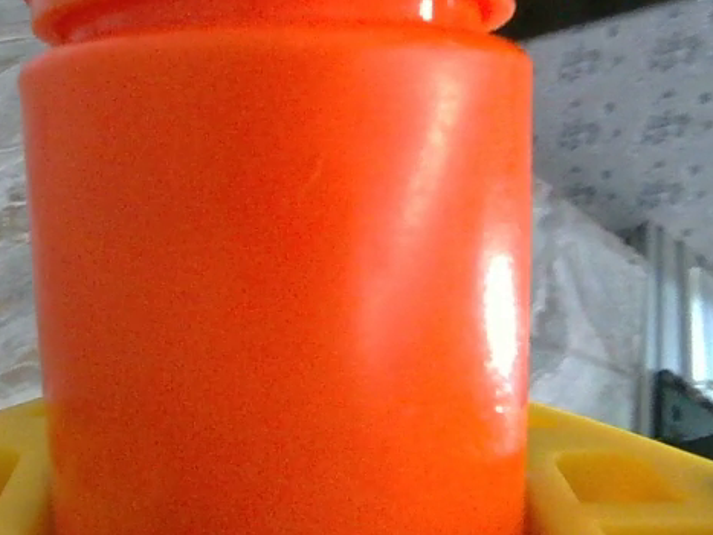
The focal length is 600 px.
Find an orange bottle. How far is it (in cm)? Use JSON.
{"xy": [278, 110], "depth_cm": 4.6}
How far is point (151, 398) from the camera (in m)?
0.05
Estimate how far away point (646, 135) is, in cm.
65.4
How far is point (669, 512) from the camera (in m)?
0.06
